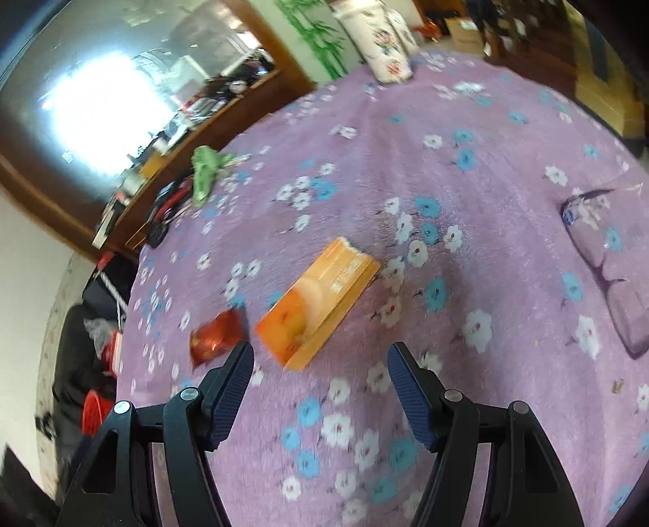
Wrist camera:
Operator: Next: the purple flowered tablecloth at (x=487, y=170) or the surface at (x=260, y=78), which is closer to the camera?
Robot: The purple flowered tablecloth at (x=487, y=170).
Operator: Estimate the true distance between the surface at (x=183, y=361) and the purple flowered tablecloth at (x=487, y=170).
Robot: ~15.3 inches.
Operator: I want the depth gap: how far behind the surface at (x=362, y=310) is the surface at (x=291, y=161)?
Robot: ~6.2 inches.
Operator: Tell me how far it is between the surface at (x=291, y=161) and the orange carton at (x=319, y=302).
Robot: ~10.0 inches.
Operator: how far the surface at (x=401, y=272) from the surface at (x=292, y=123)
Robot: ~16.1 inches.
